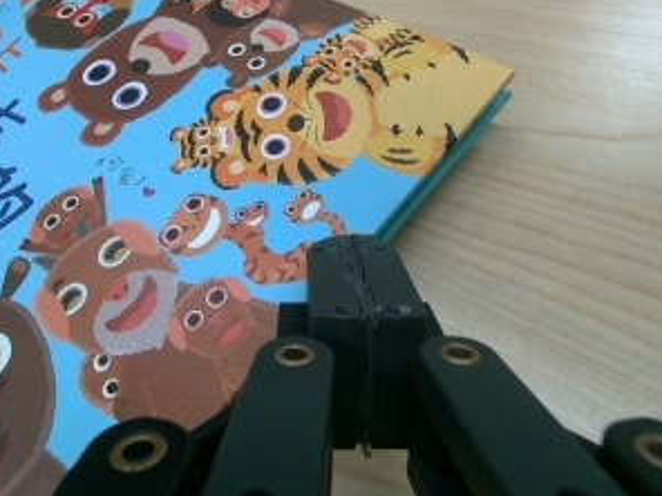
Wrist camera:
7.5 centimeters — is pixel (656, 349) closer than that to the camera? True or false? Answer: False
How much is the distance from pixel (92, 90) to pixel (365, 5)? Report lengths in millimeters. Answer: 100 millimeters
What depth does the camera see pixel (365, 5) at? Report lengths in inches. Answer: 7 inches
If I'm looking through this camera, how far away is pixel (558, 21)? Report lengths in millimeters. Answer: 160 millimeters
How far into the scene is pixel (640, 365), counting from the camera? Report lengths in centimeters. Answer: 11 centimeters
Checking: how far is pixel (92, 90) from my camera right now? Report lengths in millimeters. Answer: 145 millimeters
